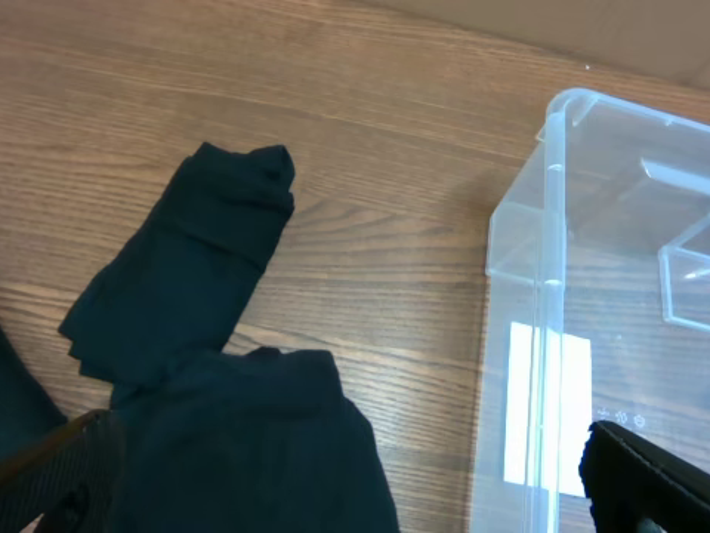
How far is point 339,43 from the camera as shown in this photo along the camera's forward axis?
0.495m

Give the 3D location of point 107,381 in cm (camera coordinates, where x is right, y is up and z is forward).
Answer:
(-16.6, -7.7, 31.8)

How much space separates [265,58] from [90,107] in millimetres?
166

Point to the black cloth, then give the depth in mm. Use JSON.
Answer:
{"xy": [247, 431], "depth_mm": 302}

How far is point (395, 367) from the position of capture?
37.3 cm

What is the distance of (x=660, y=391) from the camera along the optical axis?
40.5 centimetres

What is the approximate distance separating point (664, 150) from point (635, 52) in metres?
0.257

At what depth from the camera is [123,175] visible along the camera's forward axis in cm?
39.5

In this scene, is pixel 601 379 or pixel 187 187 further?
pixel 601 379

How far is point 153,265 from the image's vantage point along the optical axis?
0.331m

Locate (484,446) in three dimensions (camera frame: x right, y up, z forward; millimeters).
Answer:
(96, -134, 357)

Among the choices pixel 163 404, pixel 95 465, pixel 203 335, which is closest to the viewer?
pixel 95 465

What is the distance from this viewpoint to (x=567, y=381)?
39.1 centimetres

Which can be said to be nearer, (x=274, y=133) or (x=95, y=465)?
(x=95, y=465)

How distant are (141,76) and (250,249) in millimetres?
216

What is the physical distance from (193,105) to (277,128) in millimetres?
78

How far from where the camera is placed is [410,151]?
1.497ft

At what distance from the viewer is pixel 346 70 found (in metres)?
0.482
